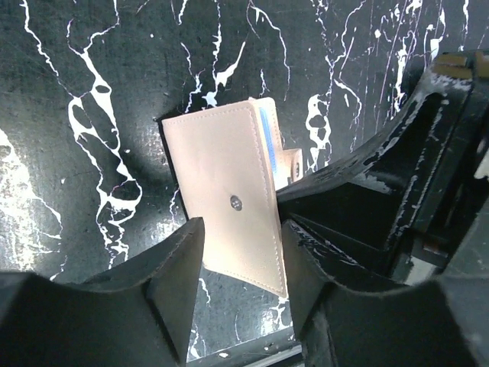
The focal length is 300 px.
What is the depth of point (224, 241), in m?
0.181
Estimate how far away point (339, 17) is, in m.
0.234
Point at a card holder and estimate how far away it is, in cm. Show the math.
Pixel: (219, 148)
Edges: (222, 107), (274, 293)
Apparent size = sqrt((274 - 222)^2 + (293 - 107)^2) = 193 px
Actual size: about 10.3 cm
Depth = focal length * actual size / apparent size = 300 * 10.3 / 193 = 16.0 cm
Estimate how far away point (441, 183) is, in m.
0.086
